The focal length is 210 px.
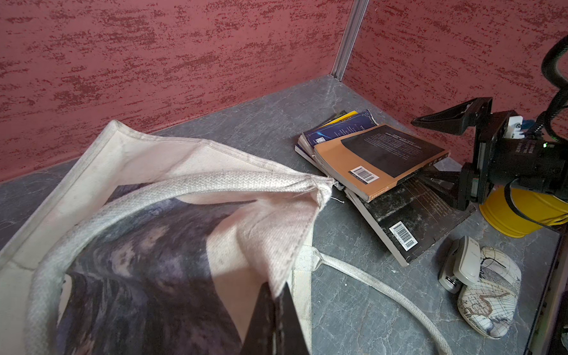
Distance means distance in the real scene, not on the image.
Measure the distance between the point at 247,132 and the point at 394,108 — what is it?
0.522 m

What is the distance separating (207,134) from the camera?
51.2cm

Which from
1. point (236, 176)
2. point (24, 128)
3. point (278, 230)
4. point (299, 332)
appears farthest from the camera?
point (24, 128)

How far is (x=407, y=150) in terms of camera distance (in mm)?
430

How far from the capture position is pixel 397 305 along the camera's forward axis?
0.359 meters

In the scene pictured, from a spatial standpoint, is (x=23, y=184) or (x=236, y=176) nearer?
(x=236, y=176)

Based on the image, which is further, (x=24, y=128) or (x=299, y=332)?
(x=24, y=128)

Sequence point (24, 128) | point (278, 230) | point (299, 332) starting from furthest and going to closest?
point (24, 128)
point (278, 230)
point (299, 332)

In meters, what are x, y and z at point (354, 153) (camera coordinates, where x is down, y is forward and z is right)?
(-0.044, 0.430, 0.137)

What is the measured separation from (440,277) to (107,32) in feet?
2.273

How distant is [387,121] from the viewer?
2.187 feet

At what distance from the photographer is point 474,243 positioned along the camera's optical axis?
1.361 feet

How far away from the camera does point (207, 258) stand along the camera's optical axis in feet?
0.394

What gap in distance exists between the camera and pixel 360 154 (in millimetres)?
428

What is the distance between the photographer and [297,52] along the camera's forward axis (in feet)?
2.113

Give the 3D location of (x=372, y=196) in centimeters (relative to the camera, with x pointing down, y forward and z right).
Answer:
(2.8, 35.5, 14.2)

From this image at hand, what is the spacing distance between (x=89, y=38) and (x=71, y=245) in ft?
1.214

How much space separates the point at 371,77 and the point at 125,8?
0.713m

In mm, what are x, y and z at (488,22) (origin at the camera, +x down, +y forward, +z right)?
(-333, 504, 467)

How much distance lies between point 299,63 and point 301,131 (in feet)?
0.824

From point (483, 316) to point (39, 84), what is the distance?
77.4 cm

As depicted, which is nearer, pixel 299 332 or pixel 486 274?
pixel 299 332

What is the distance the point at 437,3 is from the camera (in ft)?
1.822
